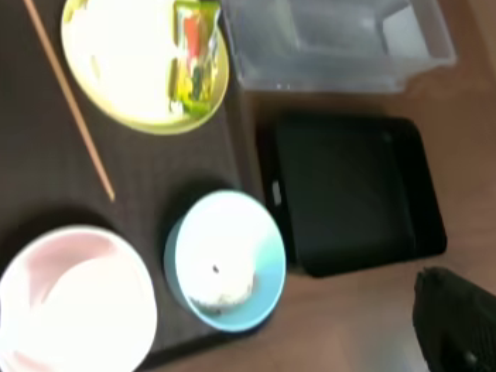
Find which of the white bowl at 78,317 and the yellow plate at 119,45 is closer to the robot's fingertips. the white bowl
